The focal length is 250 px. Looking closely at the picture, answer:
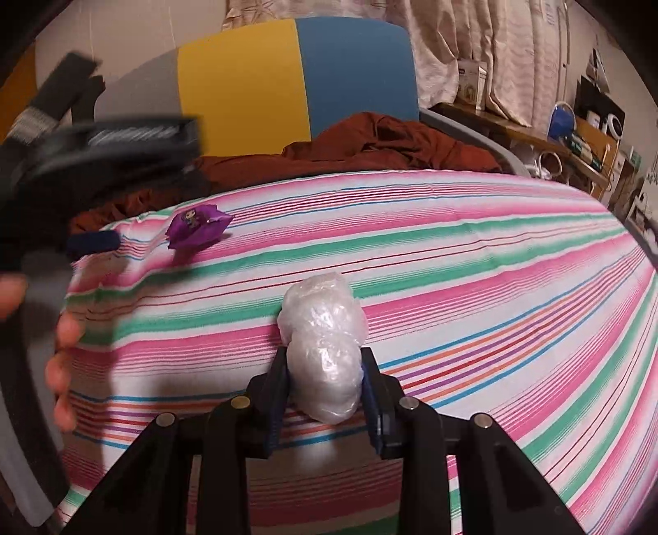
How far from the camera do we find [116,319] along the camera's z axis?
152 millimetres

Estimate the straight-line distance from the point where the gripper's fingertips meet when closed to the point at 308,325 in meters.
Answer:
0.03

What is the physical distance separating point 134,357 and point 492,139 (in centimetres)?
98.9

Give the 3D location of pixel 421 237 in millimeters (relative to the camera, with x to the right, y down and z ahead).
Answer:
(81, -42, 194)

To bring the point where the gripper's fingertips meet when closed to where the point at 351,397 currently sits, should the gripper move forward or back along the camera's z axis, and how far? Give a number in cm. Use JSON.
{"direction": "back", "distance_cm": 3.3}

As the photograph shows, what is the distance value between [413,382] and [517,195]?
30.3 cm

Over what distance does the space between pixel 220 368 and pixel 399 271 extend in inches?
5.15

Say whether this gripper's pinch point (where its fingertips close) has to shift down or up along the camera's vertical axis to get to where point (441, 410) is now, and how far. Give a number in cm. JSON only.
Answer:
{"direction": "down", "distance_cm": 2.5}

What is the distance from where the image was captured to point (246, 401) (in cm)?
7.7

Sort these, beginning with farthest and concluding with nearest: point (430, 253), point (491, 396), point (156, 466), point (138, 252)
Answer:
point (138, 252)
point (430, 253)
point (491, 396)
point (156, 466)

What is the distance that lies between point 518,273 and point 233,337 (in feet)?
0.72

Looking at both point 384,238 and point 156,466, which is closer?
point 156,466

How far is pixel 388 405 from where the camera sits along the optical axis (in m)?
0.08

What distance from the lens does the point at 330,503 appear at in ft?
0.26

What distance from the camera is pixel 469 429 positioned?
0.203ft

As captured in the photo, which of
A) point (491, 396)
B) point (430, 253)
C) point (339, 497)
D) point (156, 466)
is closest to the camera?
point (156, 466)

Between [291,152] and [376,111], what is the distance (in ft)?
1.47

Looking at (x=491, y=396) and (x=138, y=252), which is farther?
(x=138, y=252)

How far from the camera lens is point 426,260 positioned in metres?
0.18

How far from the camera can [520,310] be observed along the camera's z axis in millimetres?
141

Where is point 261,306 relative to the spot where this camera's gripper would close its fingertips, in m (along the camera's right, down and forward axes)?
(-0.039, -0.025, 0.025)

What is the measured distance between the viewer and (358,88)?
588 millimetres

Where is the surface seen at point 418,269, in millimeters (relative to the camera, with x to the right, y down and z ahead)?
(68, -13, 171)

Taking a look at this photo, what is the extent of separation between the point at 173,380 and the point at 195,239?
107 millimetres

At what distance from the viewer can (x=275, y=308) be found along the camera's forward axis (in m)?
0.15

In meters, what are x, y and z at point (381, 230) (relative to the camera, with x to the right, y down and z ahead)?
(0.049, -0.047, 0.201)

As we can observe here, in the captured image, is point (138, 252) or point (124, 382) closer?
point (124, 382)
